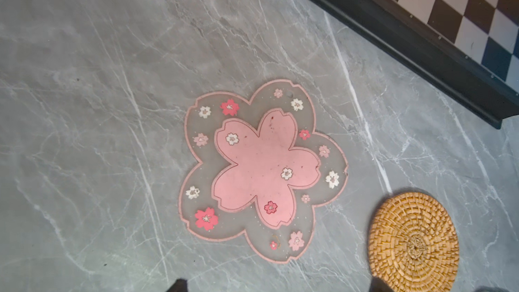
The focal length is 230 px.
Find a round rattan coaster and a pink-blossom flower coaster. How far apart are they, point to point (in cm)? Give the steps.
Round rattan coaster: at (414, 246), depth: about 23.3 cm
Pink-blossom flower coaster: at (270, 170), depth: about 21.1 cm
Offset in the image plane: about 15.9 cm
Depth offset = 23.3 - 21.1 = 2.2 cm
Total distance = sqrt(offset in the image plane^2 + depth offset^2) = sqrt(15.9^2 + 2.2^2) = 16.1 cm
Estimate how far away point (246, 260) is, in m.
0.198
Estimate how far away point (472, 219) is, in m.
0.260
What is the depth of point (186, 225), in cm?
18.8
